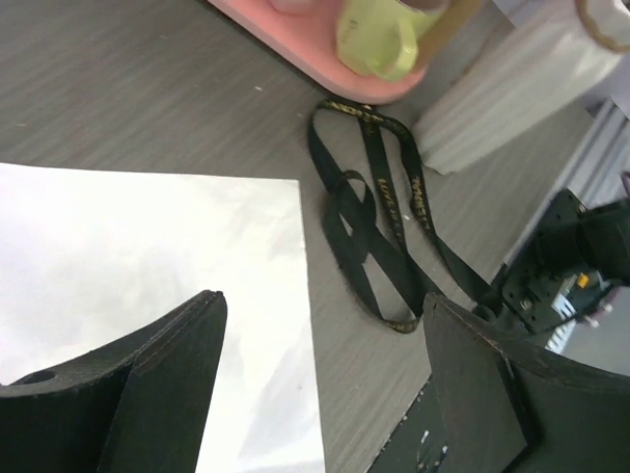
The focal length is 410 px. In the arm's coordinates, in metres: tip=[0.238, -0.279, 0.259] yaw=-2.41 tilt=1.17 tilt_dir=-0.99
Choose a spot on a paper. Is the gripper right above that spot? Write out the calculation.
Paper: at (105, 250)
Where the gripper would land: (240, 337)
Gap right in the picture ≈ -0.118 m
Gap up in the picture ≈ 0.071 m
Picture right, in the arm's axes = (cos(yaw), sin(yaw)) = (cos(-2.41), sin(-2.41)) = (-0.744, -0.668)
Picture up, in the arm's axes = (-sin(yaw), cos(yaw)) = (0.668, -0.744)
Move = gap right · picture right + gap up · picture up = -0.118 · (-0.744, -0.668) + 0.071 · (0.668, -0.744) = (0.135, 0.026) m
New position = tip + move = (0.238, -0.279) + (0.135, 0.026) = (0.373, -0.253) m
Distance to move = √(0.135² + 0.026²) = 0.137 m
Lined up (within 0.02 m)? 0.137 ≥ 0.02, so no
